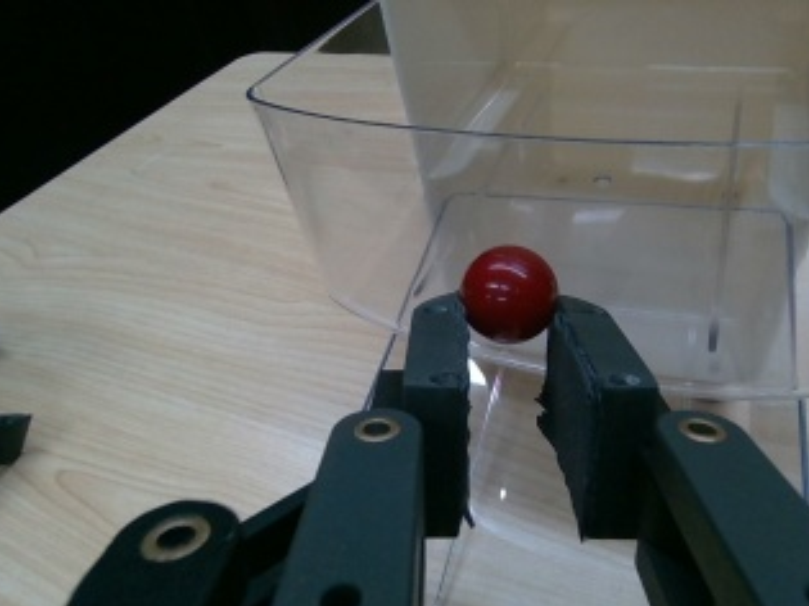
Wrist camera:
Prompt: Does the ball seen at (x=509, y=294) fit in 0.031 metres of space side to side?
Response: yes

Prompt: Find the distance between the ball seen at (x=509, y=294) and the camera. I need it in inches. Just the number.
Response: 4.1

